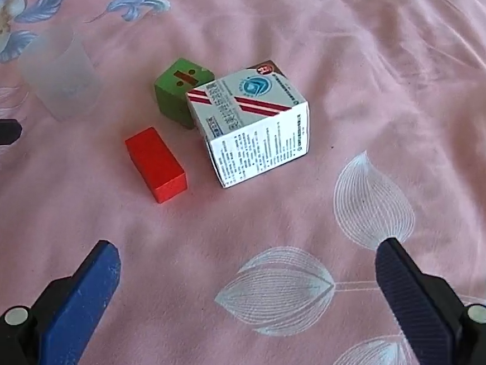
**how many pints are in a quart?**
two pints

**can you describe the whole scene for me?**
a slightly wrinkled pink fabric with leaf designs covers the whole surface. a white carton with printed text sits near the top middle, next to a green block and a red block, and a cloudy see-through cup is over at the upper left. two dark gripper fingers poke in from the bottom corners.

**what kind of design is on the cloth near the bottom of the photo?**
white outlined leaves with fine veins

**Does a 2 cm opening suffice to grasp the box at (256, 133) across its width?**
no

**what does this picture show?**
a gripper's two fingers reaching over a pink cloth with a small printed carton, a red block, a green block and a translucent cup on it.

